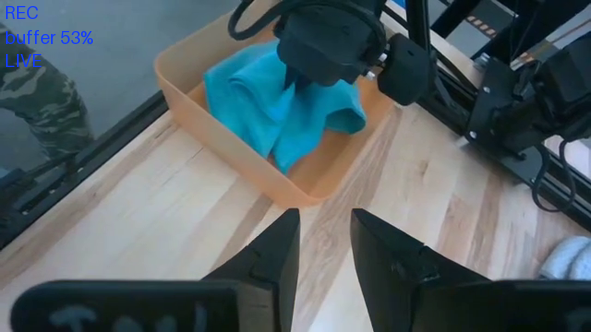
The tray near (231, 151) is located 17.8 centimetres from the end effector's fingertips.
